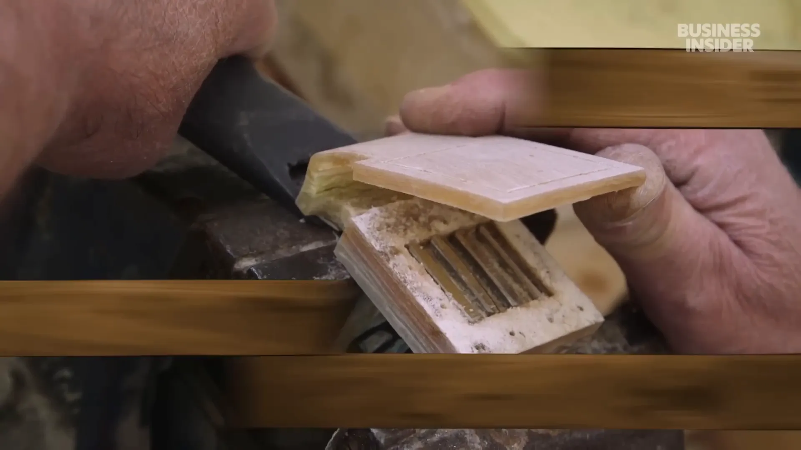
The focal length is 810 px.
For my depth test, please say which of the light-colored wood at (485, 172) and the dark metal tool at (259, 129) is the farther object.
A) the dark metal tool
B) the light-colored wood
A)

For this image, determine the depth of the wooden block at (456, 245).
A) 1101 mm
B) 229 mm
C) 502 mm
B)

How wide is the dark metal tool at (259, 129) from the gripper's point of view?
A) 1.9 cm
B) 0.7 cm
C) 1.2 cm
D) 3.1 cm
D)

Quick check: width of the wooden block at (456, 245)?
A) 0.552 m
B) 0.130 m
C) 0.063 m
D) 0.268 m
C)

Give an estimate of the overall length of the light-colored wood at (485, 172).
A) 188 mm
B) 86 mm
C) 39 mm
B)

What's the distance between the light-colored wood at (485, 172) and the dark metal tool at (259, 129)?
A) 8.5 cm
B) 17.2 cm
A)

